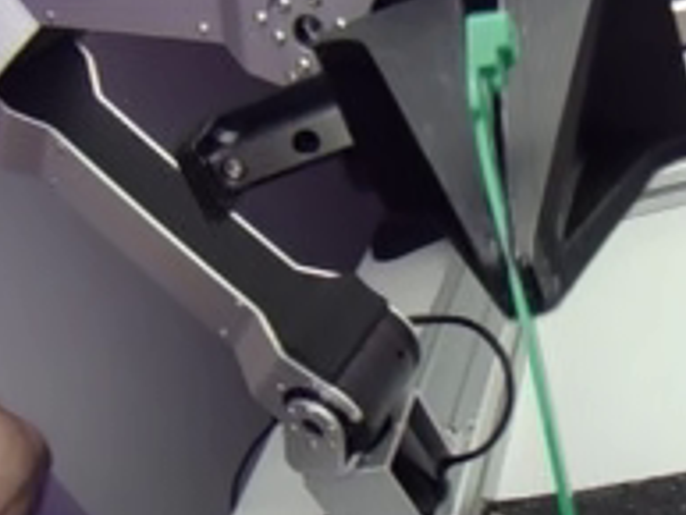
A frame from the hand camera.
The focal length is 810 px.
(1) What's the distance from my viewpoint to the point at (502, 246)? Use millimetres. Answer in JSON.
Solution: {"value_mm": 101}
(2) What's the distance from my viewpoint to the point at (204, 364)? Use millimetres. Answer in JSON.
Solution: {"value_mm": 1761}
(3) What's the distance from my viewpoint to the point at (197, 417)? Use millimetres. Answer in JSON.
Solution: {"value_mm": 1722}
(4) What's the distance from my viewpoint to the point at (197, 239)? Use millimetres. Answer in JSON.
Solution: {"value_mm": 430}
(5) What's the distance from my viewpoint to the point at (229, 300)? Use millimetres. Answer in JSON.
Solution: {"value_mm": 422}
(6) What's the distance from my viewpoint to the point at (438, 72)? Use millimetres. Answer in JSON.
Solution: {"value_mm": 130}
